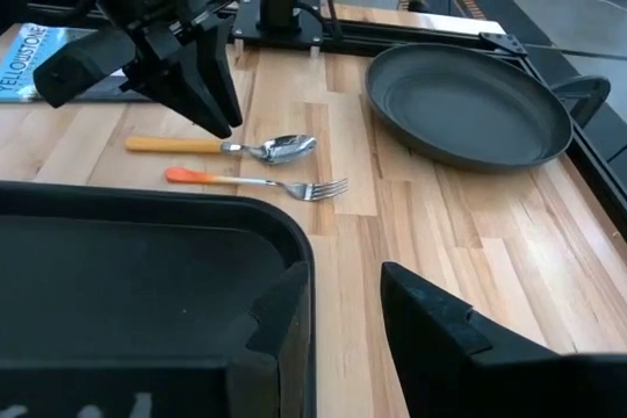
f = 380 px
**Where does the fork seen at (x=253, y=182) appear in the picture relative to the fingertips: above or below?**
above

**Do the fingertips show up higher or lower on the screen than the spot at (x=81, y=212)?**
lower

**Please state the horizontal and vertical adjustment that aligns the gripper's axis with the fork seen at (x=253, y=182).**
left by 70 millimeters, then down by 45 millimeters

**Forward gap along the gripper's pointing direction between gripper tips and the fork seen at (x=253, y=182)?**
approx. 254 millimeters

